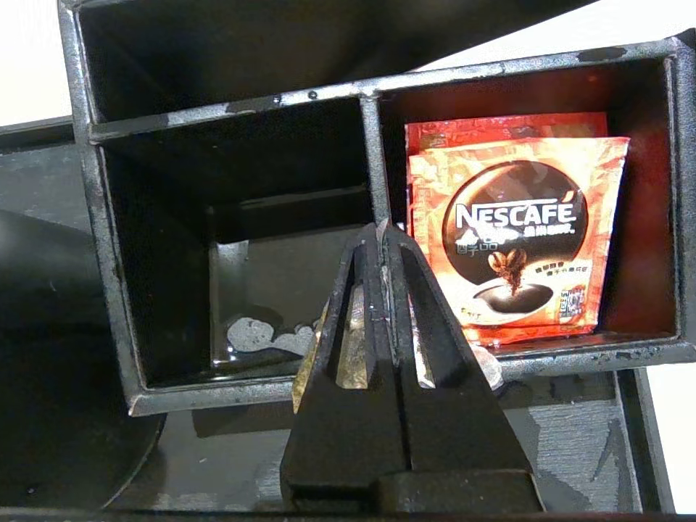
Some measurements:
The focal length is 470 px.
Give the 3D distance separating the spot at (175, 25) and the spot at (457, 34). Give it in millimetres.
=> Approx. 86 mm.
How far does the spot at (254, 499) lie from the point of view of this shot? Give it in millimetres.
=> Approx. 185 mm.
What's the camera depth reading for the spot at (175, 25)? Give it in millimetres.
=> Approx. 136 mm.
